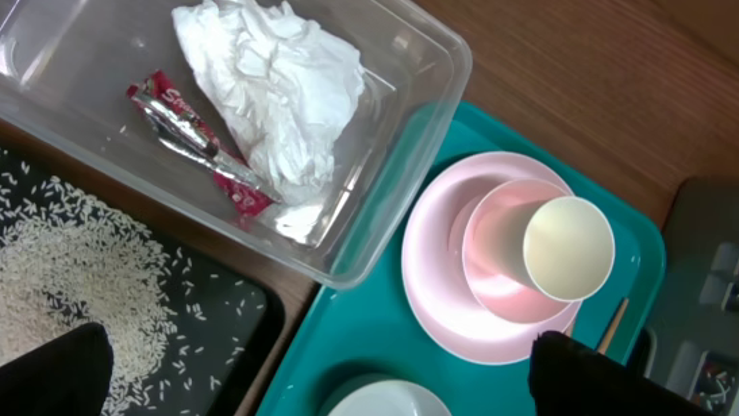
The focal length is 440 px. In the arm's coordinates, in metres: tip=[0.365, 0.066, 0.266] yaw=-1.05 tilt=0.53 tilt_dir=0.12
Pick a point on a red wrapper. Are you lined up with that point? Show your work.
Red wrapper: at (250, 200)
Going straight down, the gripper lands at: (257, 255)
Gap right in the picture: about 0.000 m
Gap up in the picture: about 0.034 m
Picture right, in the arm's axes = (cos(yaw), sin(yaw)) = (cos(-1.05), sin(-1.05)) = (0.498, -0.867)
Picture up, in the arm's axes = (-sin(yaw), cos(yaw)) = (0.867, 0.498)
Move = gap right * picture right + gap up * picture up = 0.000 * (0.498, -0.867) + 0.034 * (0.867, 0.498) = (0.029, 0.017) m
Target = tip + move = (0.365, 0.066) + (0.029, 0.017) = (0.394, 0.083) m
Distance to move = sqrt(0.029^2 + 0.017^2) = 0.034 m
Lined up (within 0.02 m)? 0.034 >= 0.02, so no
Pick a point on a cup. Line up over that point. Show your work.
Cup: at (545, 243)
Going straight down, the gripper lands at: (257, 255)
Gap right in the picture: about 0.214 m
Gap up in the picture: about 0.004 m
Picture right, in the arm's axes = (cos(yaw), sin(yaw)) = (cos(-1.05), sin(-1.05)) = (0.498, -0.867)
Picture up, in the arm's axes = (-sin(yaw), cos(yaw)) = (0.867, 0.498)
Move = gap right * picture right + gap up * picture up = 0.214 * (0.498, -0.867) + 0.004 * (0.867, 0.498) = (0.110, -0.184) m
Target = tip + move = (0.365, 0.066) + (0.110, -0.184) = (0.475, -0.118) m
Distance to move = sqrt(0.110^2 + (-0.184)^2) = 0.214 m
Lined up before moving (within 0.02 m)? 0.214 >= 0.02, so no
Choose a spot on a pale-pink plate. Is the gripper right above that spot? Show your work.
Pale-pink plate: at (485, 339)
Going straight down, the gripper lands at: (257, 255)
Gap right in the picture: about 0.212 m
Gap up in the picture: about -0.088 m
Picture right, in the arm's axes = (cos(yaw), sin(yaw)) = (cos(-1.05), sin(-1.05)) = (0.498, -0.867)
Picture up, in the arm's axes = (-sin(yaw), cos(yaw)) = (0.867, 0.498)
Move = gap right * picture right + gap up * picture up = 0.212 * (0.498, -0.867) + (-0.088) * (0.867, 0.498) = (0.029, -0.228) m
Target = tip + move = (0.365, 0.066) + (0.029, -0.228) = (0.394, -0.162) m
Distance to move = sqrt(0.029^2 + (-0.228)^2) = 0.230 m
Lined up (within 0.02 m)? 0.230 >= 0.02, so no
